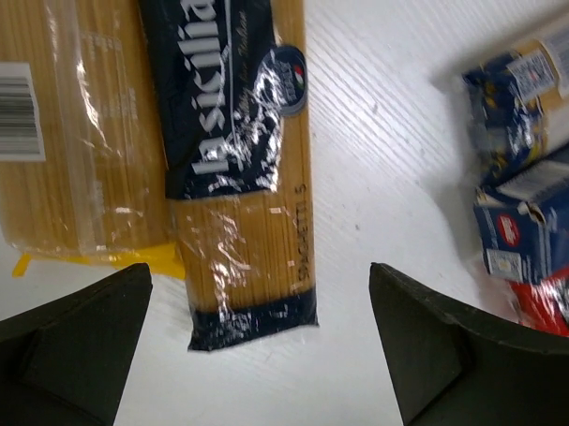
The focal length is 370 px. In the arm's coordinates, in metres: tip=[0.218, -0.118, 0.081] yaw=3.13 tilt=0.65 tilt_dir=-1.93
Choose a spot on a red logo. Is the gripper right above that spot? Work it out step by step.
Red logo: at (507, 225)
Where the gripper would land: (239, 239)
Gap right in the picture ~ 0.156 m
Gap up in the picture ~ 0.000 m
Picture right, in the arm's axes = (cos(yaw), sin(yaw)) = (cos(3.13), sin(3.13)) = (-1.000, 0.012)
Picture up, in the arm's axes = (-sin(yaw), cos(yaw)) = (-0.012, -1.000)
Move = gap right * picture right + gap up * picture up = 0.156 * (-1.000, 0.012) + 0.000 * (-0.012, -1.000) = (-0.156, 0.002) m
New position = tip + move = (0.218, -0.118) + (-0.156, 0.002) = (0.062, -0.116) m
Length of the move = sqrt((-0.156)**2 + 0.002**2) = 0.156 m
Lined up (within 0.02 m)? 0.156 >= 0.02, so no
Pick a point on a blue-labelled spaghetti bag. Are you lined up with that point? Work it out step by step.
Blue-labelled spaghetti bag: at (228, 63)
Where the gripper would land: (239, 239)
Gap right in the picture ~ -0.004 m
Gap up in the picture ~ 0.082 m
Picture right, in the arm's axes = (cos(yaw), sin(yaw)) = (cos(3.13), sin(3.13)) = (-1.000, 0.012)
Picture up, in the arm's axes = (-sin(yaw), cos(yaw)) = (-0.012, -1.000)
Move = gap right * picture right + gap up * picture up = -0.004 * (-1.000, 0.012) + 0.082 * (-0.012, -1.000) = (0.003, -0.082) m
New position = tip + move = (0.218, -0.118) + (0.003, -0.082) = (0.221, -0.200) m
Length of the move = sqrt(0.003**2 + (-0.082)**2) = 0.082 m
Lined up (within 0.02 m)? 0.082 >= 0.02, so no
